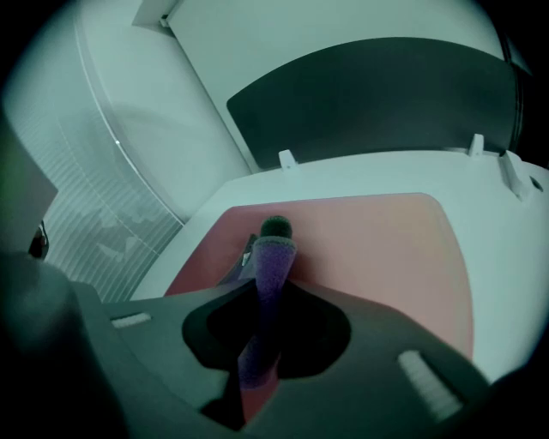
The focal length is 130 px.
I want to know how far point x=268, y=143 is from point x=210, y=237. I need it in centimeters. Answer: about 30.0 cm
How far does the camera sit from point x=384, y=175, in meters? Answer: about 0.203 m
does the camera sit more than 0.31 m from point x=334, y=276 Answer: nope
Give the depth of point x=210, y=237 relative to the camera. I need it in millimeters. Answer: about 294 mm
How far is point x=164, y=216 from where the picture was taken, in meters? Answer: about 0.403 m
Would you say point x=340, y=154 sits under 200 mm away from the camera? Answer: nope
